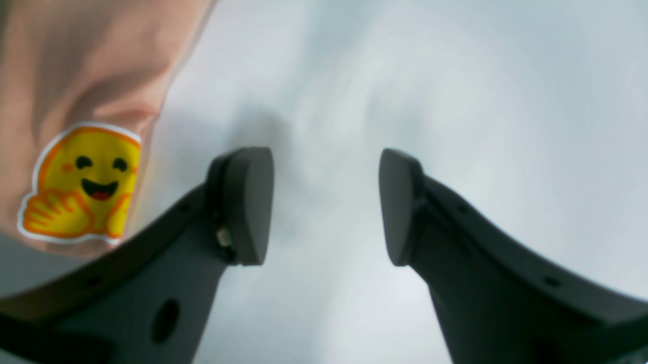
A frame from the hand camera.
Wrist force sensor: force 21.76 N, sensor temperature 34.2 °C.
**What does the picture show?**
Two dark gripper fingers are open above a pale surface, with a pinkish-beige cloth bearing a yellow smiling face with hands at the left.

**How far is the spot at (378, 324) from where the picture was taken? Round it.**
Looks like 0.18 metres.

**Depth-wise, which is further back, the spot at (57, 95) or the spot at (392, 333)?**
The spot at (392, 333) is more distant.

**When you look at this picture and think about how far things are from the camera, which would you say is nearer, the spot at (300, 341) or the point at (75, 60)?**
The point at (75, 60) is nearer.

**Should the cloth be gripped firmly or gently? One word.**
Gently

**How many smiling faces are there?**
Just one

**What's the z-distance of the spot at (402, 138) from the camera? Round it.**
Approximately 0.18 metres.

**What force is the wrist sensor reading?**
The wrist sensor reads a force of 21.76 N.

